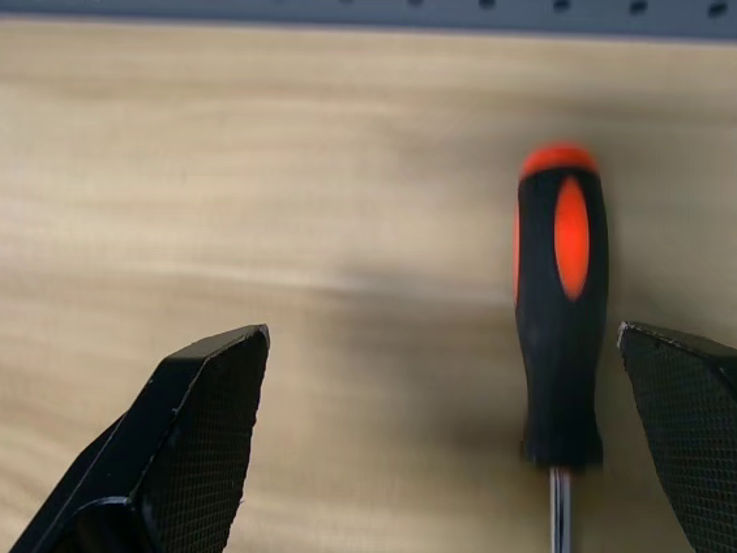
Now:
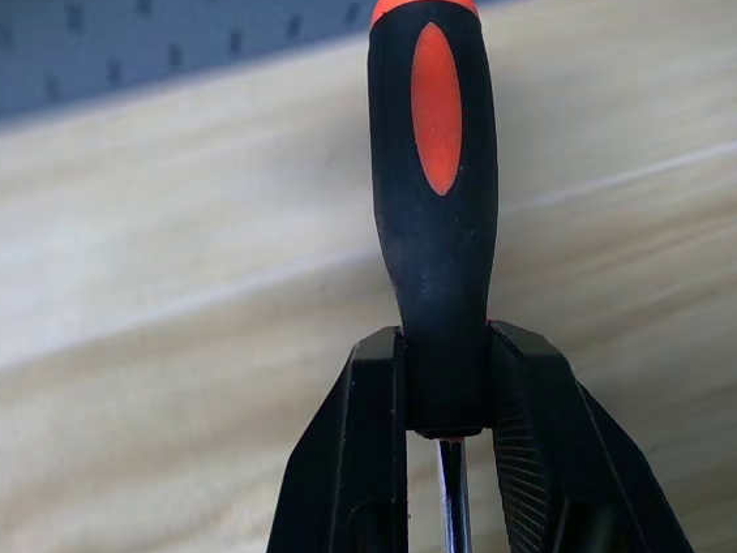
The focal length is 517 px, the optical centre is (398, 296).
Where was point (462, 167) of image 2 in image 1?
moved
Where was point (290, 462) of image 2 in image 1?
on the gripper
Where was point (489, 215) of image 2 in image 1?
on the gripper
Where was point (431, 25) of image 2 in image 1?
moved
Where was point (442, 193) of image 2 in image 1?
moved
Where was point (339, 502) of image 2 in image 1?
on the gripper
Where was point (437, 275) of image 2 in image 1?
moved
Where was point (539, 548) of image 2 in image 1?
on the gripper
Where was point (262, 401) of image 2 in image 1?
out of view
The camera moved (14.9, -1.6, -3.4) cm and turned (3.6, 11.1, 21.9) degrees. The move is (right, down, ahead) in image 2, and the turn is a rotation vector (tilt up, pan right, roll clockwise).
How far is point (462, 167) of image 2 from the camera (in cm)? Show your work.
Match in image 1: it moved, so can't triangulate
Estimated depth ≈ 9.0 cm
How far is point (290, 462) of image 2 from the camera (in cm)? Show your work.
Match in image 1: it moves with the camera, so can't triangulate
Estimated depth ≈ 6.7 cm
